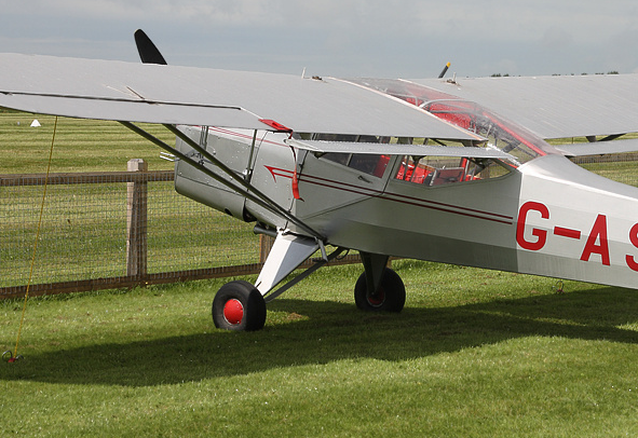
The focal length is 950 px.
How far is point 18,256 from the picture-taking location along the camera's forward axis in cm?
1328

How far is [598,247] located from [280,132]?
9.03 ft

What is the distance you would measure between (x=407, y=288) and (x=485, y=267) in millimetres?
2956

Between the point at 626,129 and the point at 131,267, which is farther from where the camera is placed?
the point at 131,267

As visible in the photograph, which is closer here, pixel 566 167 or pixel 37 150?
pixel 566 167

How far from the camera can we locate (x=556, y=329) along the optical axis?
8.90 metres

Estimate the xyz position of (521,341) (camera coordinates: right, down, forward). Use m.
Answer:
(1.79, 1.08, 8.29)

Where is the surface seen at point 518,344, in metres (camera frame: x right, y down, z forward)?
(1.73, 1.09, 8.16)

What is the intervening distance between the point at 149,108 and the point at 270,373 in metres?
2.20

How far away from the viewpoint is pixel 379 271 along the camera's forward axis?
9.87 metres

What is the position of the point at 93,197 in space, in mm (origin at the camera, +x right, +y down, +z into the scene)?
(-5004, -484, 22049)

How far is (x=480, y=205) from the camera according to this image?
834cm

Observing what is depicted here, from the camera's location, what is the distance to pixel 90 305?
10.5 m

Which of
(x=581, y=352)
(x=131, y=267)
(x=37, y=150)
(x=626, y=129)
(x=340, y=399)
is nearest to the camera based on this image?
(x=340, y=399)

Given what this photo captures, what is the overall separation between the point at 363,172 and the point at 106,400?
11.3ft

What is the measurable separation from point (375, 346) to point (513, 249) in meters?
1.48

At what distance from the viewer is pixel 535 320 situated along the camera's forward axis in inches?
372

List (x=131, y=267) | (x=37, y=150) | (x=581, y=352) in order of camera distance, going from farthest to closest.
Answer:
(x=37, y=150)
(x=131, y=267)
(x=581, y=352)

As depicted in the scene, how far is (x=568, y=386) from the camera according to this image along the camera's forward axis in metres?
6.70

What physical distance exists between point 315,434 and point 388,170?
358cm

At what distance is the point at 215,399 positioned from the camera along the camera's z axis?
6670 millimetres

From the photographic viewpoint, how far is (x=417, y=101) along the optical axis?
9.32m

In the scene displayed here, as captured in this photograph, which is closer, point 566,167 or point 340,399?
point 340,399
